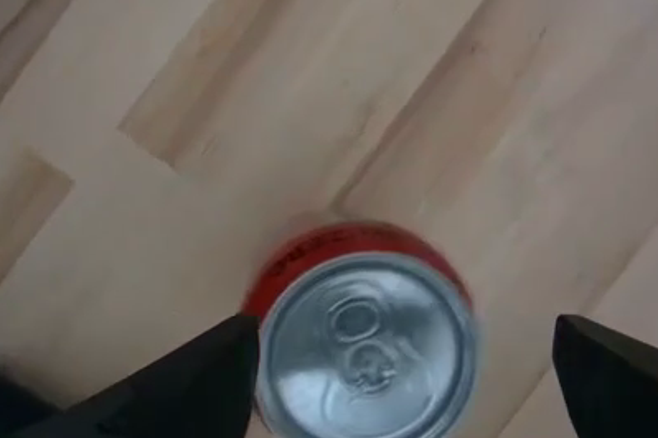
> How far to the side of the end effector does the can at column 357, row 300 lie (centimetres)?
I'd say 1.3 centimetres to the left.
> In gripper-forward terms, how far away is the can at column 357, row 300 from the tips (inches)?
Approx. 0.6 inches.
